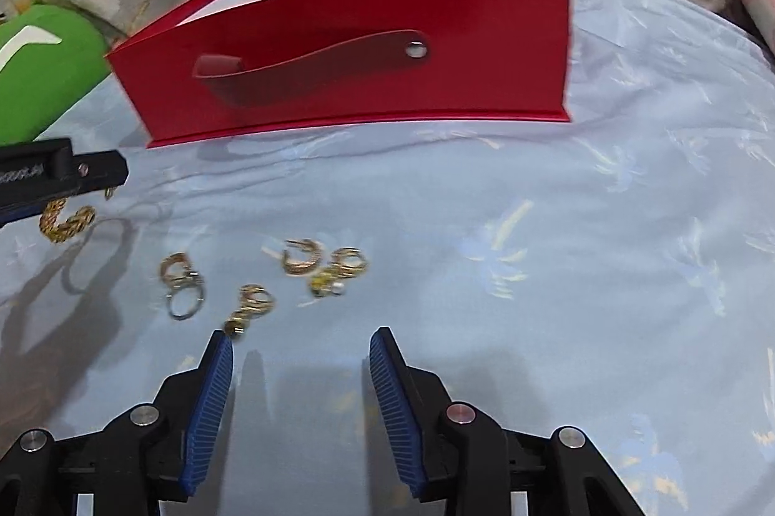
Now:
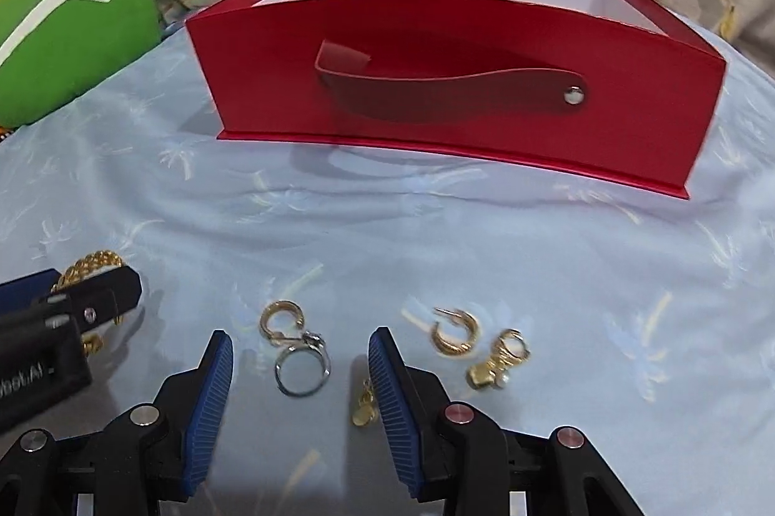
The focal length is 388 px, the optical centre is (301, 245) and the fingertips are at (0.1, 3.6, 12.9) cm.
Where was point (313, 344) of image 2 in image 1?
[194, 279]
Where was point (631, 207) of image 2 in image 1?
[496, 136]
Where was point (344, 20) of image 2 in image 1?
[229, 31]
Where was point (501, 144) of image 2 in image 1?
[367, 107]
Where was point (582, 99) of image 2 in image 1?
[425, 51]
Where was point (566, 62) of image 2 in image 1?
[409, 22]
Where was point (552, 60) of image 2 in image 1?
[398, 23]
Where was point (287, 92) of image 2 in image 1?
[190, 99]
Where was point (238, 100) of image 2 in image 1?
[158, 113]
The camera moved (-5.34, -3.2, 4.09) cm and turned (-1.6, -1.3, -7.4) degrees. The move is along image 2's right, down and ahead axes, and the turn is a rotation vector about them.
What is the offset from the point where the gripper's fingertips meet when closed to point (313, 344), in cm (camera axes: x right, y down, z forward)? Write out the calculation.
Same point in image 1: (194, 279)
Lens distortion: small
Corrected for the turn = (194, 279) rotated by (1.6, 1.3, 7.4) degrees = (201, 255)
Disparity in x = 201 − 313 = -112 px
Pixels from centre = 201 − 301 = -100 px
Depth = (focal length × move right − pixels from centre × move ahead) / disparity = (388 × (-5.34) − (-100) × 4.09) / (-112) = (-2071.92 − (-409)) / (-112) = -1662.92 / (-112) = 14.8 cm
Right of the camera = (x − centre x) × depth / focal length = (313 − 301) × 14.8 / 388 = 0.5 cm
Down from the camera = (y − centre y) × depth / focal length = (344 − 245) × 14.8 / 388 = 3.8 cm
From the fingertips = (right, down, depth) − fingertips = (0.5, 3.8, 14.8) − (0.1, 3.6, 12.9) = (0.4, 0.2, 1.9) cm
Between the fingers? no
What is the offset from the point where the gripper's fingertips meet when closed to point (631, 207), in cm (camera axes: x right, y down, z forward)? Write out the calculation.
Same point in image 1: (496, 136)
Lens distortion: too large to triangulate
Depth by eye ≈ 15.1 cm
Right of the camera ≈ 17.7 cm
Down from the camera ≈ -2.1 cm
From the fingertips = (right, down, depth) − fingertips = (17.7, -2.1, 15.1) − (0.1, 3.6, 12.9) = (17.6, -5.7, 2.2) cm
Between the fingers? no
